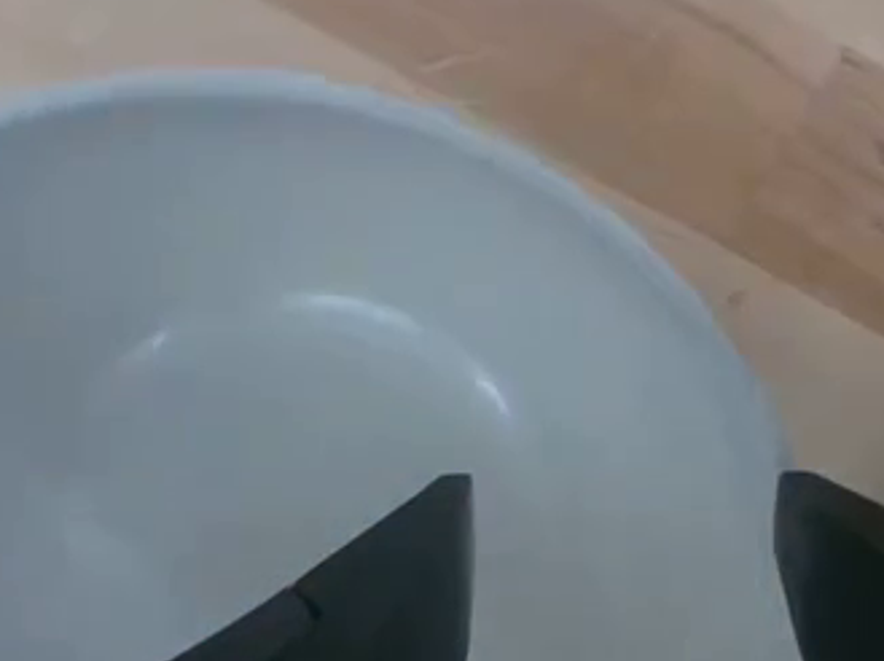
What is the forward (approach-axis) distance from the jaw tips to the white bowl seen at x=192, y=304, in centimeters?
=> About 7.1 cm.
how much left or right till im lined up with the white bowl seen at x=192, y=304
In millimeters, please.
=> It comes to 80 mm to the left.
